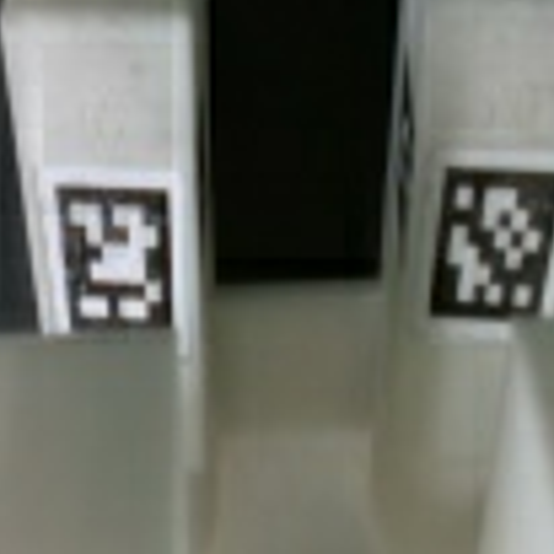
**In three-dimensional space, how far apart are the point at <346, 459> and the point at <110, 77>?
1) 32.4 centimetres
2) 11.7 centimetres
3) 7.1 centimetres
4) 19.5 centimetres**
3)

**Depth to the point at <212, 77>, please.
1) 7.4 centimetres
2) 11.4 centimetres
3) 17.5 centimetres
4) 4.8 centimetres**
3)

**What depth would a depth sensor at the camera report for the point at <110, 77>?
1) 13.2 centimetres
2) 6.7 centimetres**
1)

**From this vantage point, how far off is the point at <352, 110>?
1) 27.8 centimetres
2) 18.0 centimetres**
2)

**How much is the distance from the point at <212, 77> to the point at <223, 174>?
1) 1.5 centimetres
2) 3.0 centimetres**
1)

